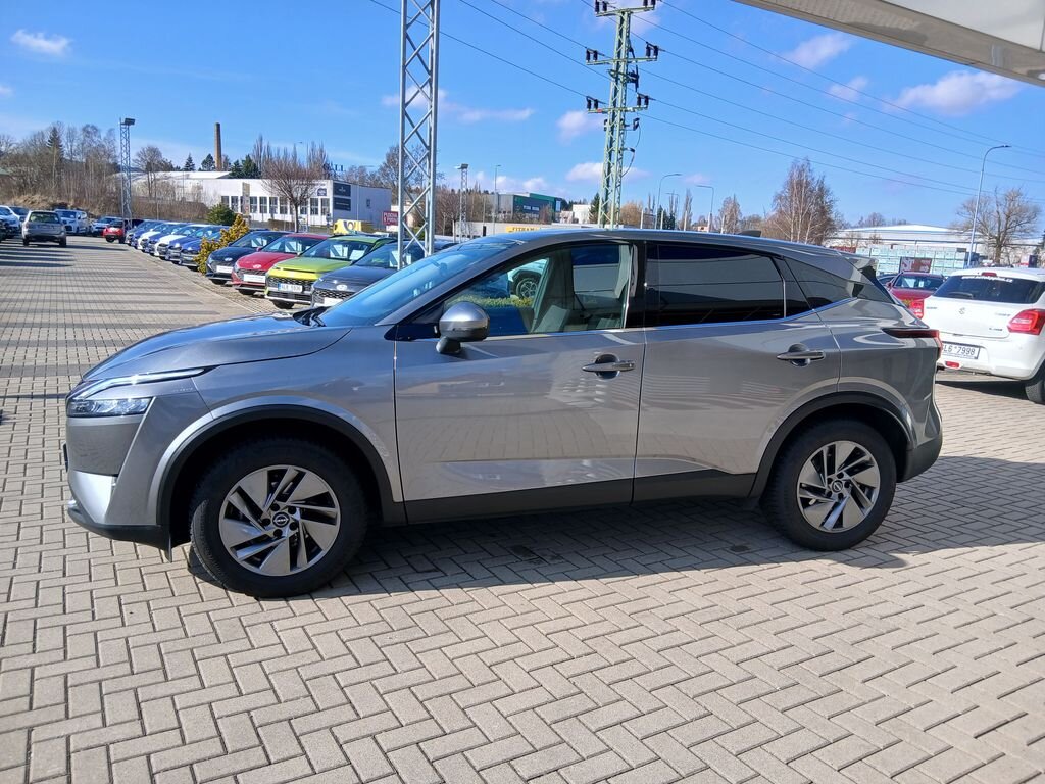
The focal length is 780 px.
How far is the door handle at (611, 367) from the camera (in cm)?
344.3
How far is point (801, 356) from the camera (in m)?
3.688
